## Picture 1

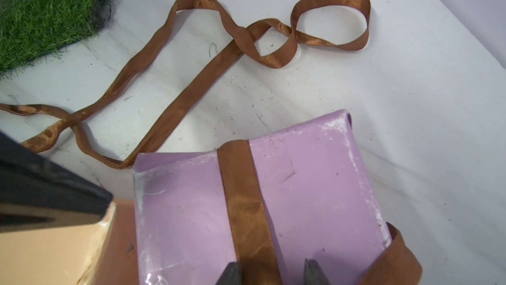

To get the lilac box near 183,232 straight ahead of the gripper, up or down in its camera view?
up

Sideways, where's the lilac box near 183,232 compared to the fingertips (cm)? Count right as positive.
-4.6

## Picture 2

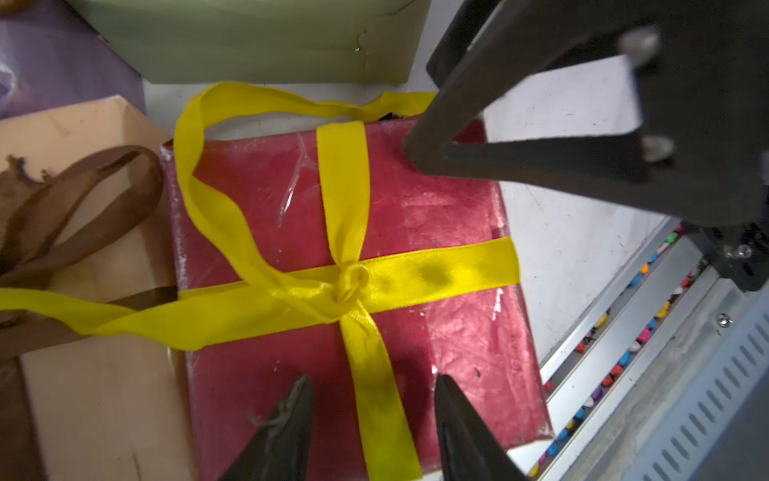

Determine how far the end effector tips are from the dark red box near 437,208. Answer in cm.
6.7

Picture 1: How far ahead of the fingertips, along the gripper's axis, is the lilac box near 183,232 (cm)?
1.2

